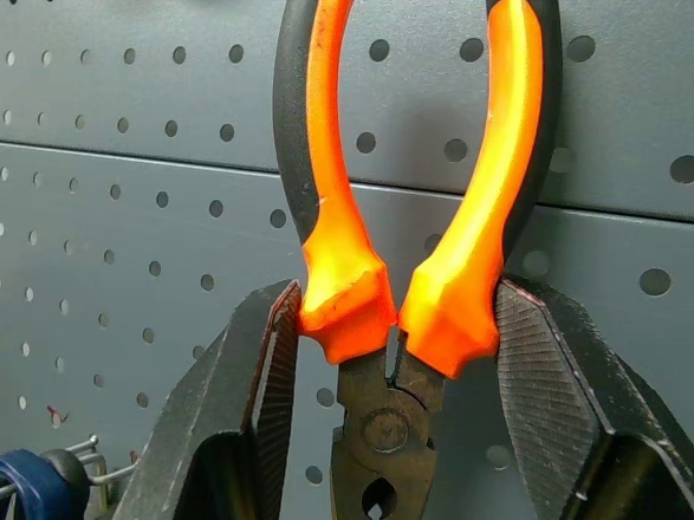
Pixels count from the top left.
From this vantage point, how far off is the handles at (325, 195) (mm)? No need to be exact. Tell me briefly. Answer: Its depth is about 87 millimeters.
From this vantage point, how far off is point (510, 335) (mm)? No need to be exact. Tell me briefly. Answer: Its depth is about 84 millimeters.
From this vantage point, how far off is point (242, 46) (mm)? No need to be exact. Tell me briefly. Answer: Its depth is about 172 millimeters.
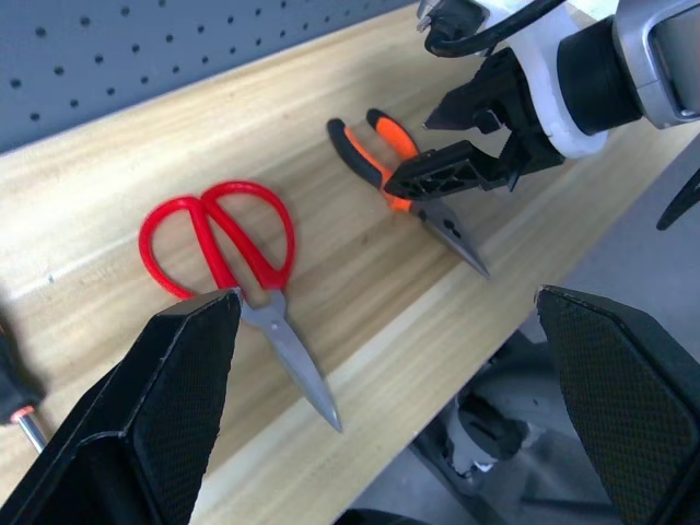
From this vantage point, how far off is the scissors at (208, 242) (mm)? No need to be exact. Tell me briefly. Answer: Its depth is about 254 millimeters.
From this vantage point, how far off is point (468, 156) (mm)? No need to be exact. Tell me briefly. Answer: Its depth is about 224 millimeters.
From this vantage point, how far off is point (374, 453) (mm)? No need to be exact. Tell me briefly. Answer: Its depth is about 229 millimeters.
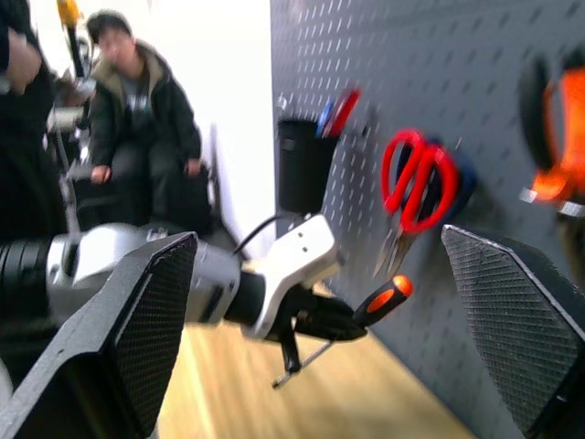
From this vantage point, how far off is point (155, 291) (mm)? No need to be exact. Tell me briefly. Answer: Its depth is about 75 millimeters.
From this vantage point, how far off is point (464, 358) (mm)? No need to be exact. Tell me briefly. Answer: Its depth is about 381 millimeters.
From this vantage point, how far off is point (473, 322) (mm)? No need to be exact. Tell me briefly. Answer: Its depth is about 91 millimeters.
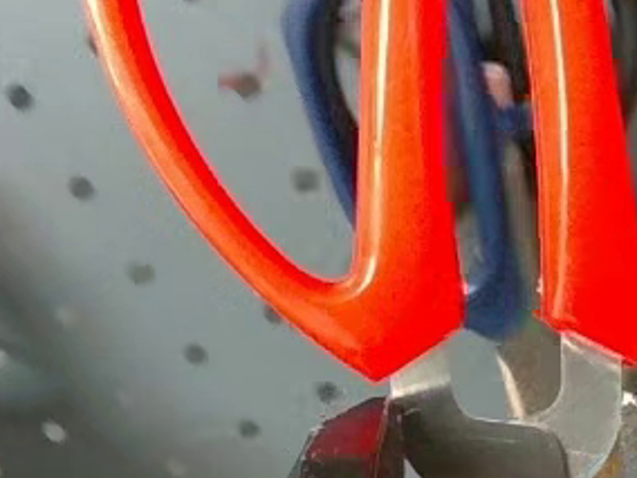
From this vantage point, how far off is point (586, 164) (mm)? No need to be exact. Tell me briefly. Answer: Its depth is about 90 millimeters.
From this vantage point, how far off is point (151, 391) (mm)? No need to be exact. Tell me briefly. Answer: Its depth is about 255 millimeters.
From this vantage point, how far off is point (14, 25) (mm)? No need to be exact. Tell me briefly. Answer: Its depth is about 236 millimeters.
